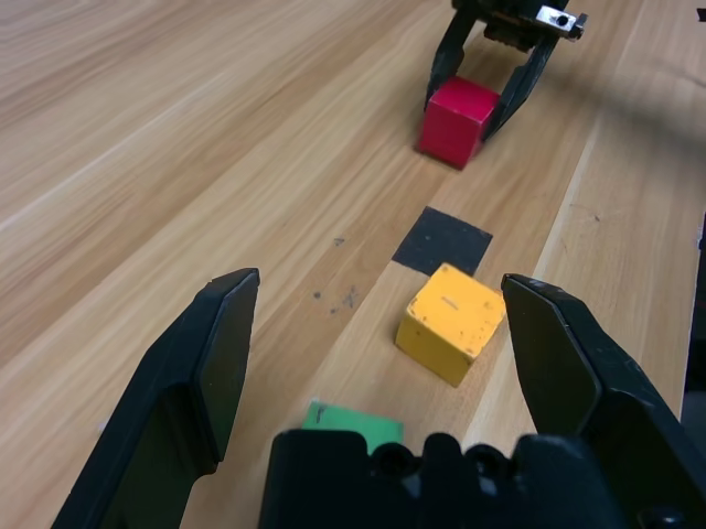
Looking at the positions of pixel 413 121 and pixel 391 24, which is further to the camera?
pixel 391 24

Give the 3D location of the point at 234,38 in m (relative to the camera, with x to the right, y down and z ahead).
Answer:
(-0.122, -0.234, 0.440)

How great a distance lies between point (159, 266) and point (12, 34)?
1.198 ft

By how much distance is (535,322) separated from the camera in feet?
0.338

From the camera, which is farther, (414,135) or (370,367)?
(414,135)

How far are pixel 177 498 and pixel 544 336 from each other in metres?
0.082

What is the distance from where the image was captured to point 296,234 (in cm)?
28.3

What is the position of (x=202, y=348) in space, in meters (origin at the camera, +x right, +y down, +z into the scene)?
(-0.028, 0.015, 0.081)

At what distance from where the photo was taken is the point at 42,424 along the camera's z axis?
20.6cm

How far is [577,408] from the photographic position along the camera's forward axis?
0.272 ft

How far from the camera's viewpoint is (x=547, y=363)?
0.097 metres

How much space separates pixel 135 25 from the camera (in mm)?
452

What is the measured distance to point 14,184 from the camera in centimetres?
30.4

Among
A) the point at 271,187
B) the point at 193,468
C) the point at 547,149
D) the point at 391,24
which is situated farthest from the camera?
the point at 391,24

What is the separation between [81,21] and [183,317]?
0.522m

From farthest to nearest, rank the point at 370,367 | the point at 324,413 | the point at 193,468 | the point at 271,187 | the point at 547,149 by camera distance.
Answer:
the point at 547,149
the point at 271,187
the point at 370,367
the point at 324,413
the point at 193,468

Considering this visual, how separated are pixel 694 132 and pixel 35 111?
55.4 cm

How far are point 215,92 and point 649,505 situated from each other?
403 mm

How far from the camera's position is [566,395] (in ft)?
0.286

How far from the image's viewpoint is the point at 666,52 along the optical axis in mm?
452

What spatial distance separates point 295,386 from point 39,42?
448 millimetres

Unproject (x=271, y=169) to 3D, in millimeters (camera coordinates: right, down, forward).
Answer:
(-60, -72, 320)
